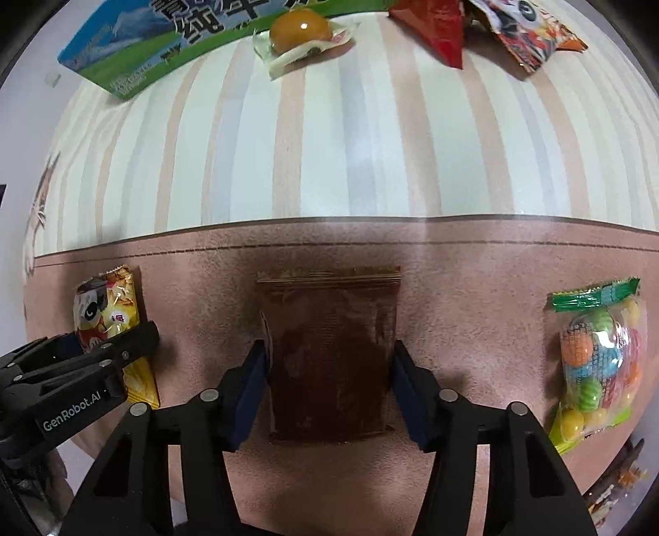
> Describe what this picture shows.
Black gripper jaws reach toward a plain brown packet on a cloth-covered surface, with colorful snack and candy packets around it and another gripper at the left.
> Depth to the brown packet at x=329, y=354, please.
10.4 cm
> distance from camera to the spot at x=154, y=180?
12.8 cm
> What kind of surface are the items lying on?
They are on a surface covered with a brownish-pink cloth and a pale striped cloth.
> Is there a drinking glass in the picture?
No, there isn't one.
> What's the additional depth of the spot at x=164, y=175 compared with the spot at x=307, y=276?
2.5 cm
